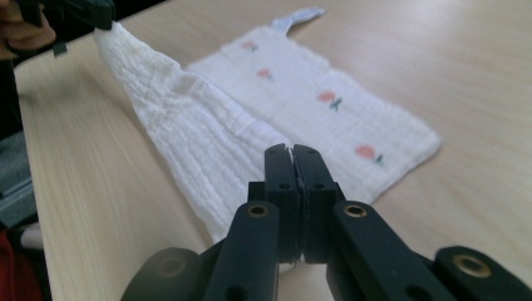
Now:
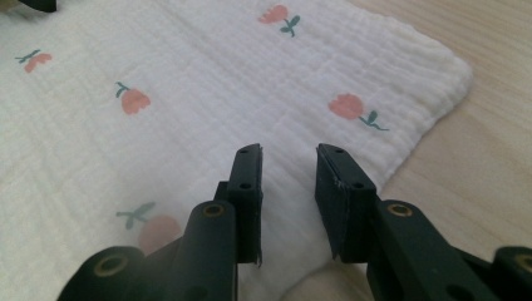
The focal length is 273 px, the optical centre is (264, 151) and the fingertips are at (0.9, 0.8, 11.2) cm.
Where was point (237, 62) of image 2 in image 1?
[302, 121]
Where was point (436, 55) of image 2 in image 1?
[420, 130]
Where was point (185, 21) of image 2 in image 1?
[272, 95]
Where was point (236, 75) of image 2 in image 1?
[301, 128]
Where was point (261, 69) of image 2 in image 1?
[316, 127]
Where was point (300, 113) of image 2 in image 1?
[336, 152]
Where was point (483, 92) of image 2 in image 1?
[446, 153]
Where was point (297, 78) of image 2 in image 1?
[337, 134]
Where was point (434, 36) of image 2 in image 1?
[421, 120]
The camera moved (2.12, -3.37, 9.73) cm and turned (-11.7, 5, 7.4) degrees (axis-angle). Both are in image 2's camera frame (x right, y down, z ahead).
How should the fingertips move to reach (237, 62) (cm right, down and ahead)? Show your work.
Same point in image 1: (302, 121)
Lens distortion: small
Corrected for the turn = (302, 121) rotated by (11.7, -5, -7.4) degrees = (271, 60)
Disparity in x = 271 - 237 = 34 px
Pixels from centre = 271 - 264 = 7 px
Depth = (focal length * move right - pixels from centre * move ahead) / disparity = (273 * 2.12 - 7 * 9.73) / 34 = (578.76 - 68.11) / 34 = 510.65 / 34 = 15.0 cm
Right of the camera = (x - centre x) * depth / focal length = (237 - 264) * 15.0 / 273 = -1.5 cm
Down from the camera = (y - centre y) * depth / focal length = (62 - 151) * 15.0 / 273 = -4.9 cm
From the fingertips = (right, down, depth) - fingertips = (-1.5, -4.9, 15.0) - (0.9, 0.8, 11.2) = (-2.4, -5.7, 3.8) cm
Is that point where the fingertips would close? no
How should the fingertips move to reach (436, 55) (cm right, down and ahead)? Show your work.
Same point in image 1: (420, 130)
Lens distortion: small
Corrected for the turn = (420, 130) rotated by (11.7, -5, -7.4) degrees = (388, 56)
Disparity in x = 388 - 436 = -48 px
Pixels from centre = 388 - 264 = 124 px
Depth = (focal length * move right - pixels from centre * move ahead) / disparity = (273 * 2.12 - 124 * 9.73) / (-48) = (578.76 - 1206.52) / (-48) = -627.76 / (-48) = 13.1 cm
Right of the camera = (x - centre x) * depth / focal length = (436 - 264) * 13.1 / 273 = 8.3 cm
Down from the camera = (y - centre y) * depth / focal length = (55 - 151) * 13.1 / 273 = -4.6 cm
From the fingertips = (right, down, depth) - fingertips = (8.3, -4.6, 13.1) - (0.9, 0.8, 11.2) = (7.4, -5.4, 1.9) cm
Is that point where the fingertips would close? no
